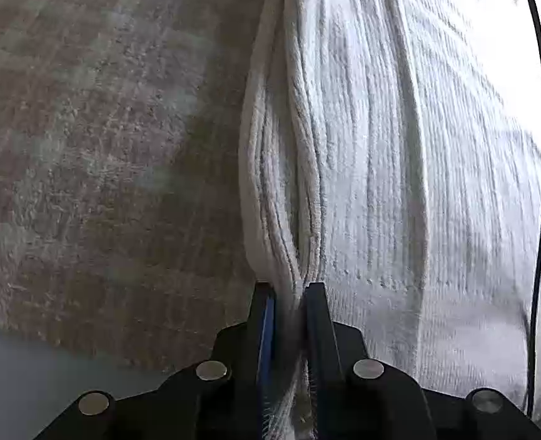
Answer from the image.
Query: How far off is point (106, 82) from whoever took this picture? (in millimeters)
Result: Point (106, 82) sits about 145 millimeters away.
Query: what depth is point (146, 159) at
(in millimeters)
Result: I'd estimate 143 millimeters.
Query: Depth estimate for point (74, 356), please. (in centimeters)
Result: It's roughly 11.5 centimeters from the lens.
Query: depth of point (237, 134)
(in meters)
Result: I'd say 0.159 meters.
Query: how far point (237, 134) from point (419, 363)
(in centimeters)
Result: It's about 12.5 centimeters.
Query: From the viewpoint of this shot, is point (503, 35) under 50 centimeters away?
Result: Yep.
